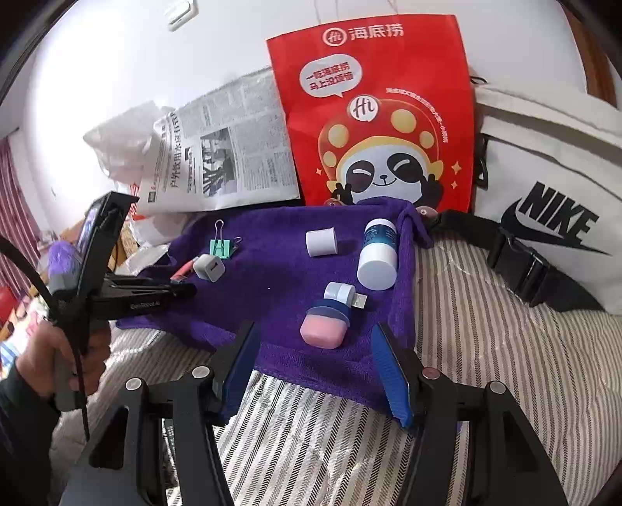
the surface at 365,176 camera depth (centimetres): 27.0
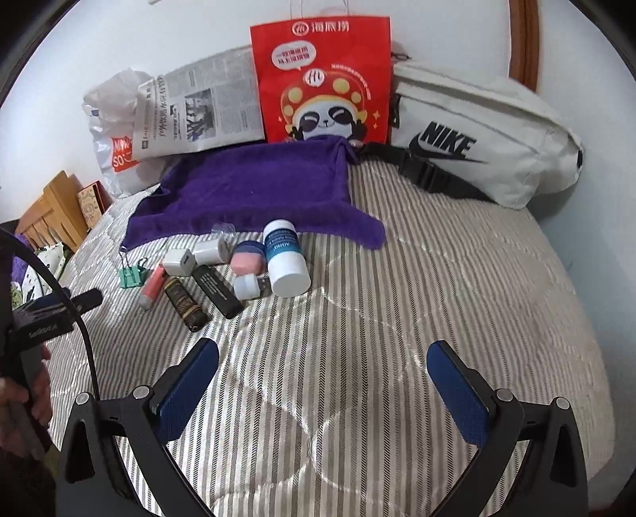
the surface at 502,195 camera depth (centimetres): 29.3
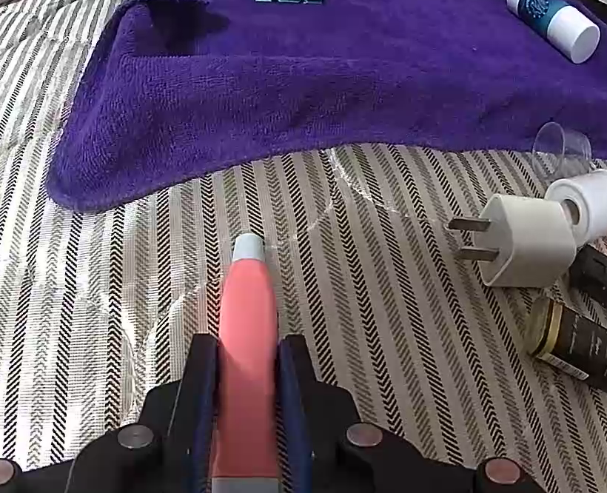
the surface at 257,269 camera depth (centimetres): 13.3
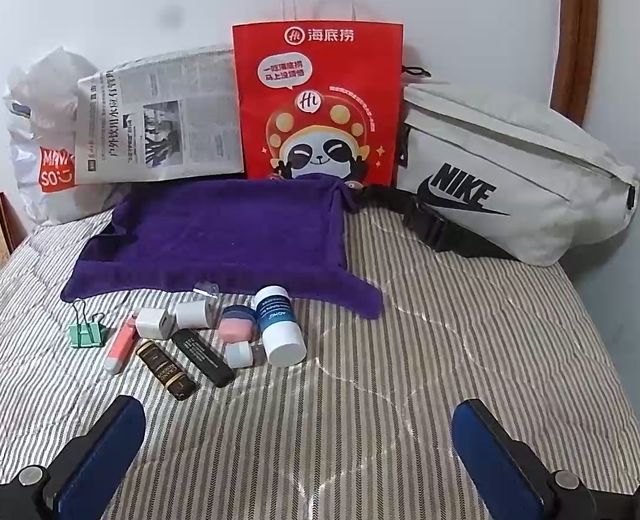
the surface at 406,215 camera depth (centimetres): 49.2
